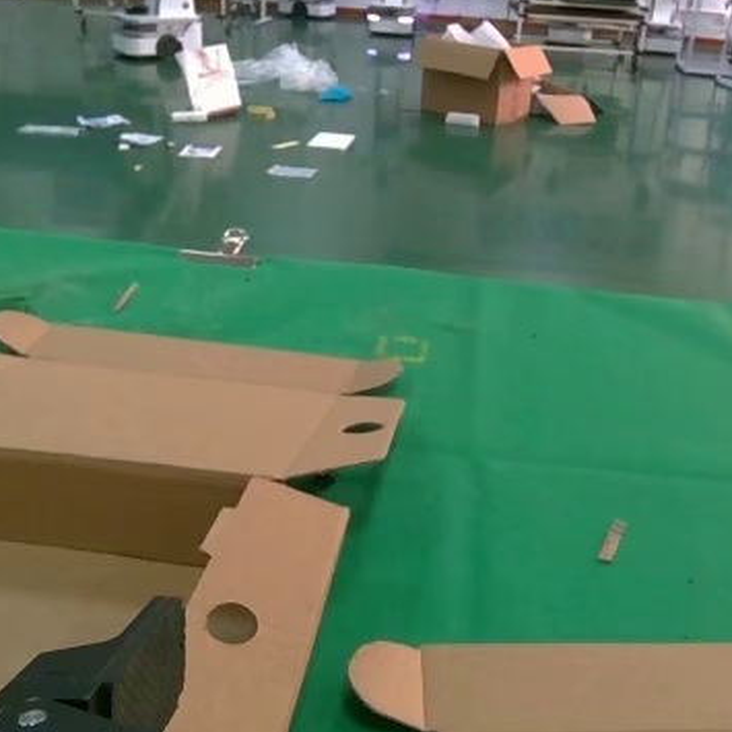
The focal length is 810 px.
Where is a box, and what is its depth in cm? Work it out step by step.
Position in the image: (487, 83)
Edges: (423, 78), (532, 87)
Size in pixels = √((532 − 423)² + (87 − 78)²) = 109 px
Real size ≈ 55.7 cm
Distance from the camera = focal length × real size / size in pixels = 810 × 55.7 / 109 = 413.9 cm
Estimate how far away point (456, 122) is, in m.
4.10
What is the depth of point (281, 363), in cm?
59.1
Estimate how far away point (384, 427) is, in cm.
46.6
